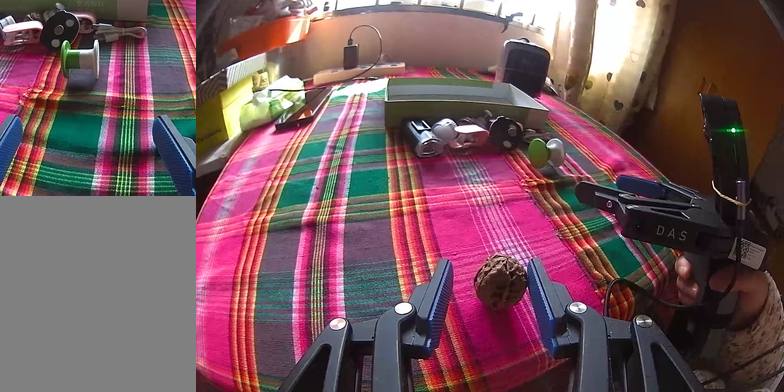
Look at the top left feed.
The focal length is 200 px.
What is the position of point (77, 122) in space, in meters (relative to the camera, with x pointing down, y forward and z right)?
(0.019, 0.152, -0.015)

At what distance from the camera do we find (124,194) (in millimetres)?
116

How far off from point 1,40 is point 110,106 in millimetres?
167

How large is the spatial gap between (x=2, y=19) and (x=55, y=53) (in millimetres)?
87

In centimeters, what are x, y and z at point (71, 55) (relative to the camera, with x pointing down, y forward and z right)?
(-3.5, 16.3, -2.2)

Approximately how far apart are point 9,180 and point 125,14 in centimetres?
21.5

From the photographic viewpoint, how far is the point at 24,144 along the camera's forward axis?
0.463ft

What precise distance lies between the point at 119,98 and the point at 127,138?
0.036 metres

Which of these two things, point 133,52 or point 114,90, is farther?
point 133,52

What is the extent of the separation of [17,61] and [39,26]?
0.047 metres

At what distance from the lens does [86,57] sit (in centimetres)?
16.4

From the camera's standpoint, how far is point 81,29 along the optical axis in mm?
221

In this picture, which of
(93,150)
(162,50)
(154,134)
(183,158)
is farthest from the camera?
(162,50)

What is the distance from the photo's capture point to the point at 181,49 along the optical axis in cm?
20.3

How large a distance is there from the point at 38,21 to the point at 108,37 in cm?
8.7

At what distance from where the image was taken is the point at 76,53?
0.164 metres

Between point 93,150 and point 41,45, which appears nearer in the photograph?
point 93,150

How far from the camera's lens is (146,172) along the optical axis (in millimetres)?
126

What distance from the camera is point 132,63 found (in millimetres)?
193

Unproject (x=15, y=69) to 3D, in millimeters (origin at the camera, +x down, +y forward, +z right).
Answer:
(-28, 193, -84)

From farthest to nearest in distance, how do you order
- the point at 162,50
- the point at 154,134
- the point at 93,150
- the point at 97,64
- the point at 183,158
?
the point at 162,50
the point at 97,64
the point at 93,150
the point at 154,134
the point at 183,158

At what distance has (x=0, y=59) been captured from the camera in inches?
7.99

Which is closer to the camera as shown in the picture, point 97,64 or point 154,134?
point 154,134
